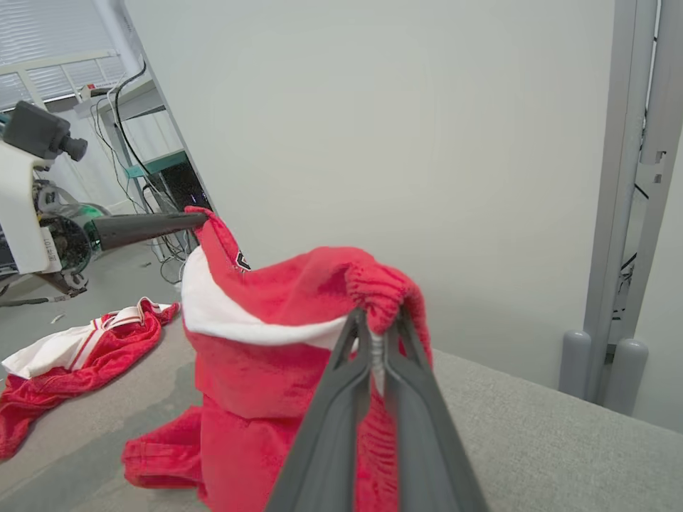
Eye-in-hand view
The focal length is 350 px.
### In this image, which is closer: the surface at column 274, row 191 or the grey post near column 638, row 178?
the grey post near column 638, row 178

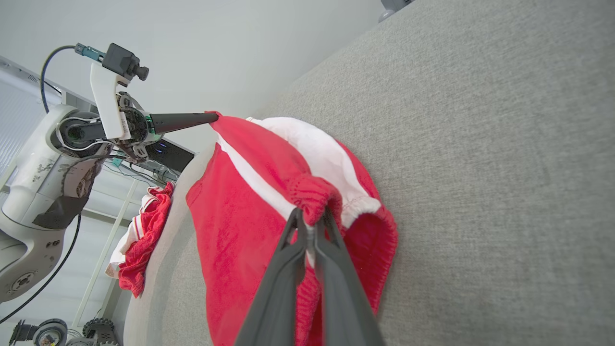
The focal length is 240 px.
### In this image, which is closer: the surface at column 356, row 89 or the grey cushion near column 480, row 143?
the grey cushion near column 480, row 143

